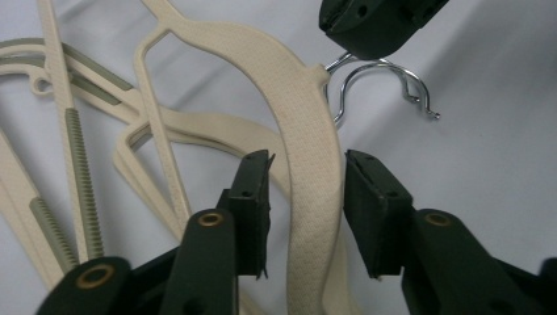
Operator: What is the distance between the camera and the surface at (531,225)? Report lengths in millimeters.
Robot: roughly 125 millimeters
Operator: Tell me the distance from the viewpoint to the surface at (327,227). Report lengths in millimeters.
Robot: roughly 86 millimeters
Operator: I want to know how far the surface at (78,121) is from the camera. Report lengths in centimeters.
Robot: roughly 16.6 centimeters
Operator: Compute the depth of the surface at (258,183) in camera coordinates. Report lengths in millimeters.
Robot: roughly 81 millimeters
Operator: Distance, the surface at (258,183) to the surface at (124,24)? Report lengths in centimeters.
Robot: roughly 20.2 centimeters
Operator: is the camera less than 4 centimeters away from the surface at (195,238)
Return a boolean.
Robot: false
